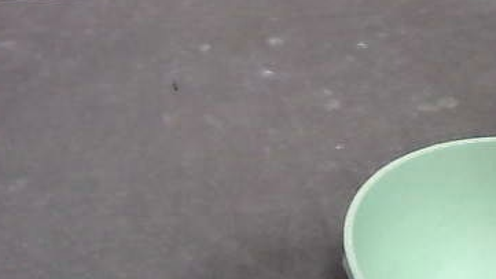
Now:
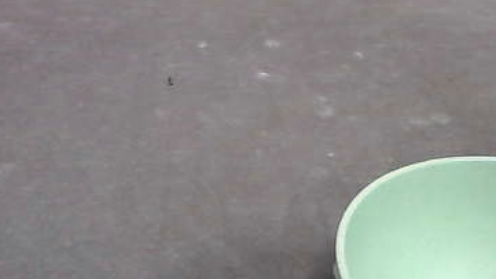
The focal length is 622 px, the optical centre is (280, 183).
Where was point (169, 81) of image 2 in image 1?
[174, 86]
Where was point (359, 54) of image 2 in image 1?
[362, 44]
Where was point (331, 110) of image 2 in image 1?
[337, 103]
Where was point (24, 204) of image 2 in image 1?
[38, 217]
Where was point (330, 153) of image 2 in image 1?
[338, 145]
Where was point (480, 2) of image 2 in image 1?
out of view
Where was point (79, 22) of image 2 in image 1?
[82, 35]
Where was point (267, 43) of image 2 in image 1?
[269, 41]
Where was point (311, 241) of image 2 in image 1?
[322, 234]
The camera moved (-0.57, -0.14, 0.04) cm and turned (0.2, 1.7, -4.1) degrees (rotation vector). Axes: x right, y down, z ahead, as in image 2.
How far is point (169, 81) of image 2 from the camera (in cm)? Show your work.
Match in image 1: (174, 86)
Lens distortion: small
Corrected for the turn = (174, 86) rotated by (-0.2, -1.7, 4.1) degrees = (162, 80)
Shift in x = 162 − 169 = -7 px, too small to triangulate
Depth by eye ≈ 51.3 cm
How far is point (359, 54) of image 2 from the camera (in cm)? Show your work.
Match in image 1: (362, 44)
Lens distortion: small
Corrected for the turn = (362, 44) rotated by (-0.2, -1.7, 4.1) degrees = (353, 52)
Shift in x = 353 − 359 = -6 px, too small to triangulate
Depth by eye ≈ 58.8 cm
